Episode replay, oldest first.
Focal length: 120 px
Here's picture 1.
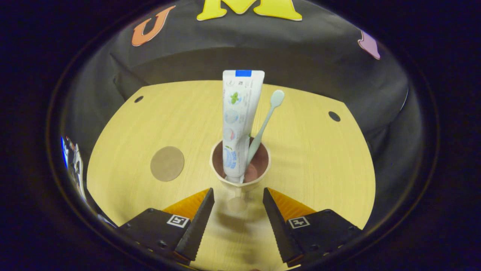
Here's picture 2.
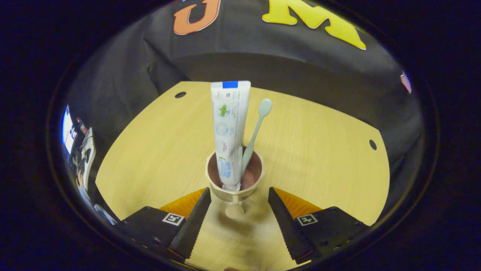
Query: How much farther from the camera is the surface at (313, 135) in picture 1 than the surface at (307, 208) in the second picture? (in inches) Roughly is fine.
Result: 8
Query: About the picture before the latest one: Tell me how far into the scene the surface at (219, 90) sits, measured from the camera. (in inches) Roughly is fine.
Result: 16
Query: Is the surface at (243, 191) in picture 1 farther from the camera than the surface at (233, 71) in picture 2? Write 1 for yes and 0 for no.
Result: 0
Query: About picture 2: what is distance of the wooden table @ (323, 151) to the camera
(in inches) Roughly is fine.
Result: 10
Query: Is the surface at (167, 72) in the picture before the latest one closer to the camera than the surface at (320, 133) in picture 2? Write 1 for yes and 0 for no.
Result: 0
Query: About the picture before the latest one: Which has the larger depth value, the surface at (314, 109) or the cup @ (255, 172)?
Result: surface at (314, 109)
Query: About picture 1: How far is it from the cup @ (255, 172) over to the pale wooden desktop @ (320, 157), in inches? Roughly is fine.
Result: 6
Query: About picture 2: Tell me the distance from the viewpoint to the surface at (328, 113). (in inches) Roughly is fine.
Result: 14
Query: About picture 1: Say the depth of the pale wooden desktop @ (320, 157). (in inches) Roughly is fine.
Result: 9
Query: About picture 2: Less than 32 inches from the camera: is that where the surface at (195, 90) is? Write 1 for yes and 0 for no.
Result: 1
